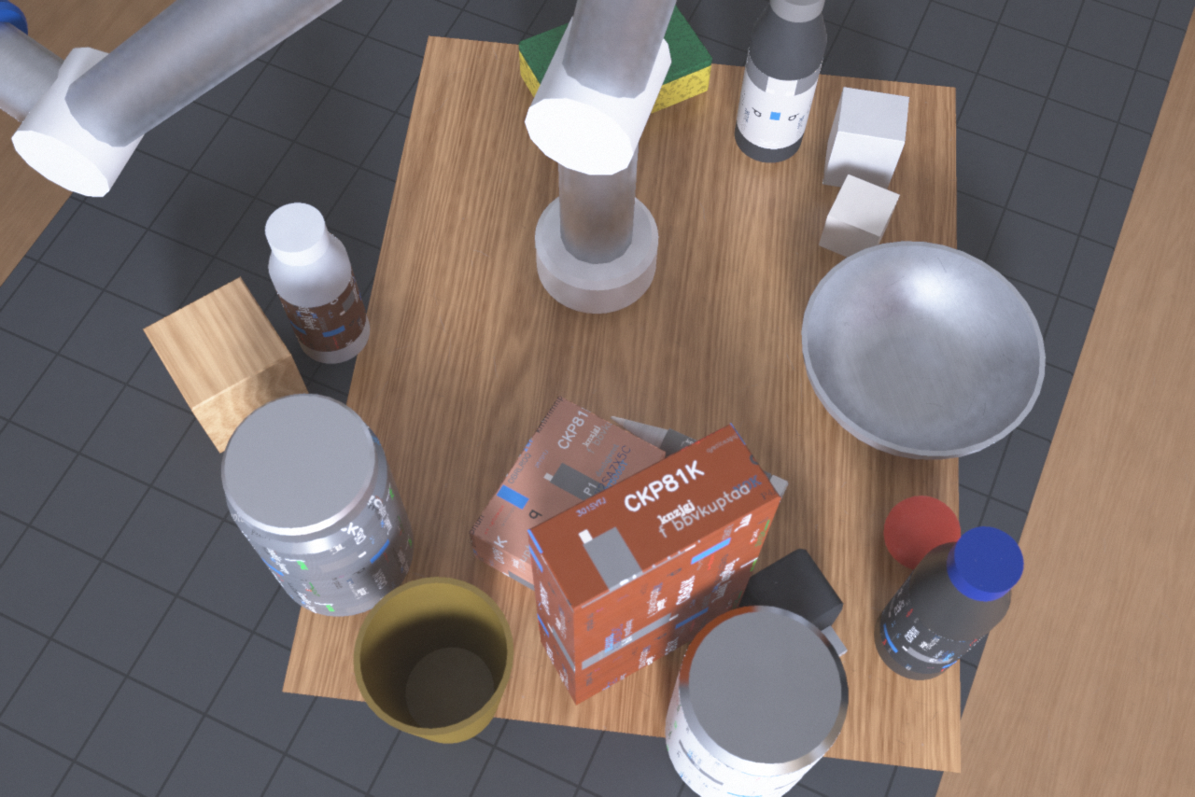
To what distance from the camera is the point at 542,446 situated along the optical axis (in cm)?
66.7

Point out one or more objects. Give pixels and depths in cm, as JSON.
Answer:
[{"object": "ball", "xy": [919, 528], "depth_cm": 65.3}, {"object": "block", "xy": [865, 137], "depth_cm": 74.3}]

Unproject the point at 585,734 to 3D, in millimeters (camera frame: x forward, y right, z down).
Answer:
(644, -6, 172)

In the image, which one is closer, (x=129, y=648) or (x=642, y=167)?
(x=129, y=648)

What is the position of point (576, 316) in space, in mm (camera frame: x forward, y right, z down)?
(749, -12, -48)

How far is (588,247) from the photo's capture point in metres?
0.709

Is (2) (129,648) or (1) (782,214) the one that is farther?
(1) (782,214)

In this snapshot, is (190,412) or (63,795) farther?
(190,412)

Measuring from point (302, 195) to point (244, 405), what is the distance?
0.165 m

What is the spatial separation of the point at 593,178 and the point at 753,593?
0.226m

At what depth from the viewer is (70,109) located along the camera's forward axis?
66.6 cm

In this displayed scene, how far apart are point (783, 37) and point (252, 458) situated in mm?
371

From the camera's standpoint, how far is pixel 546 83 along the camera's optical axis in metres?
0.598

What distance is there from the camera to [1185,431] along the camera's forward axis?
176.0cm

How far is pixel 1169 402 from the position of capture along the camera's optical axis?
1779 millimetres

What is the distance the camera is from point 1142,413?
177.1cm

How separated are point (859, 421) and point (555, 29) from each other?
0.317 m

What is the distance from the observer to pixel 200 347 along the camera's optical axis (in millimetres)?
672
